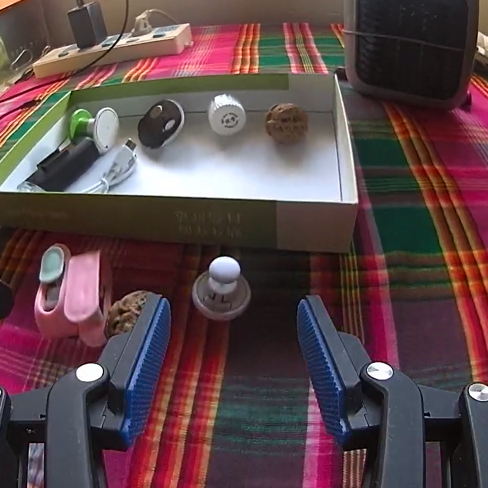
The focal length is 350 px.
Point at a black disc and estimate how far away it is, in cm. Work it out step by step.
Location: (162, 123)
Edges: (140, 143), (179, 104)
Span in pixels = √((179 - 140)² + (143 - 104)²) = 55 px
True span ≈ 4.1 cm
Depth = focal length × true span / span in pixels = 350 × 4.1 / 55 = 26.1 cm
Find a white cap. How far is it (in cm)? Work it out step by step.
Location: (226, 114)
Edges: (213, 99), (238, 131)
Span in pixels = √((238 - 213)² + (131 - 99)²) = 41 px
True span ≈ 3.0 cm
Depth = focal length × true span / span in pixels = 350 × 3.0 / 41 = 25.6 cm
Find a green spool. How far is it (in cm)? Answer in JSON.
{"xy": [94, 124], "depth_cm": 24.6}
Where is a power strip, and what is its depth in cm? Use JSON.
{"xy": [118, 54], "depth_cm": 43.9}
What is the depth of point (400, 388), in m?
0.068
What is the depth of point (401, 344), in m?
0.135
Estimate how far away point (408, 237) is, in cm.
17.6
